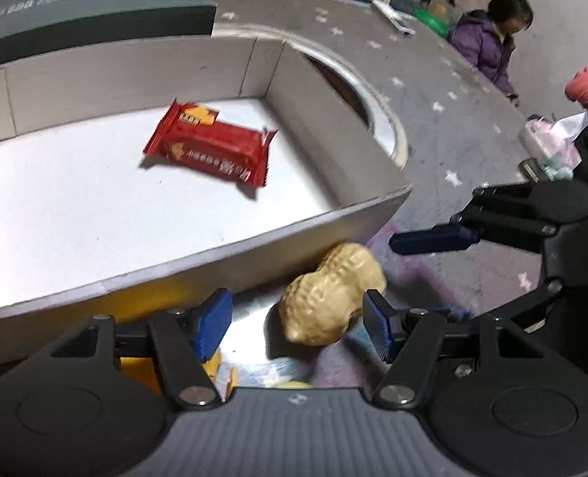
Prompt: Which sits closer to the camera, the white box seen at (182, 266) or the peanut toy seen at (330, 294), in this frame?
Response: the white box

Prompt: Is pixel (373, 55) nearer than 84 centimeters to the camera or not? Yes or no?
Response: yes

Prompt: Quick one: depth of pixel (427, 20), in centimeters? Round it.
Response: 150 centimeters

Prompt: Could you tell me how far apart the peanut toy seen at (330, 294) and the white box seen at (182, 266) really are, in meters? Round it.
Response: 0.08 meters

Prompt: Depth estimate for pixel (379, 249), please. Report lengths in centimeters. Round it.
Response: 25 centimeters

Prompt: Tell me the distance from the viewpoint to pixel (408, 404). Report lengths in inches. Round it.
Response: 2 inches

